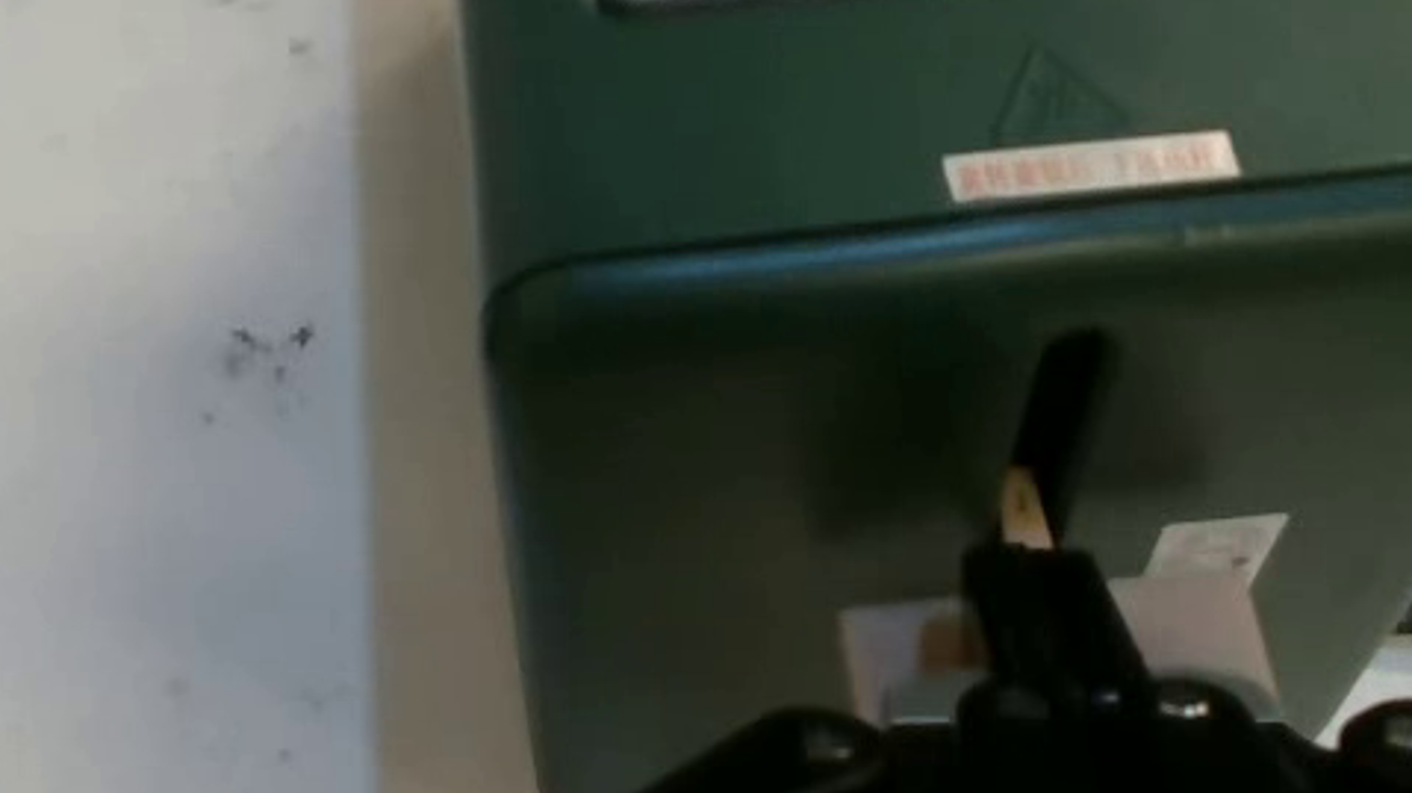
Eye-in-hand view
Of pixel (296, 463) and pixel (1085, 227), pixel (296, 463) is lower.
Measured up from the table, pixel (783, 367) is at 155mm.
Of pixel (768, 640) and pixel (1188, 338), pixel (1188, 338) is higher.
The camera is 312mm above the table.
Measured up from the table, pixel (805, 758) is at 183mm.
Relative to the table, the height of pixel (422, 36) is 0mm.
